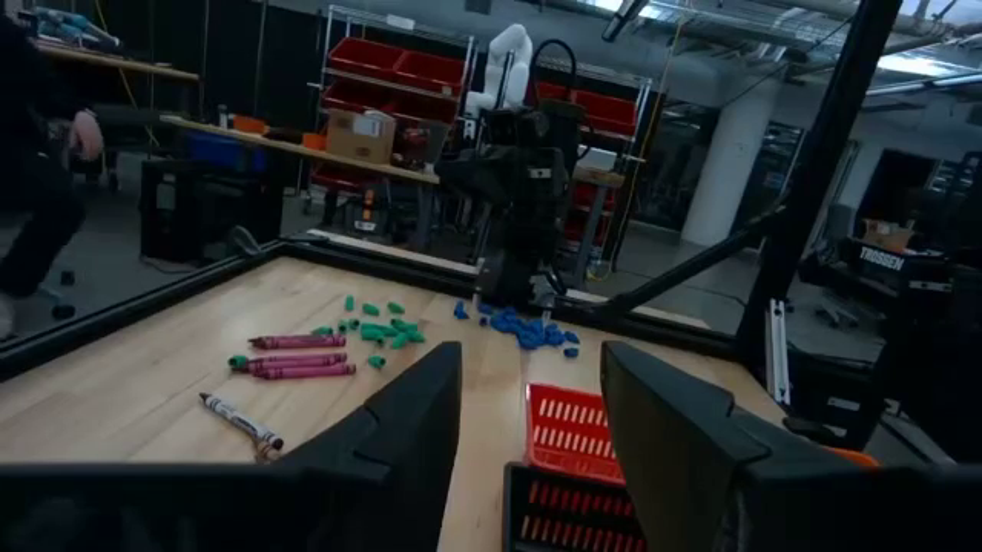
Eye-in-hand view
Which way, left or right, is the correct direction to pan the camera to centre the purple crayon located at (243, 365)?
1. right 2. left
2

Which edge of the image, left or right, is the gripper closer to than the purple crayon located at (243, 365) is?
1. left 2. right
2

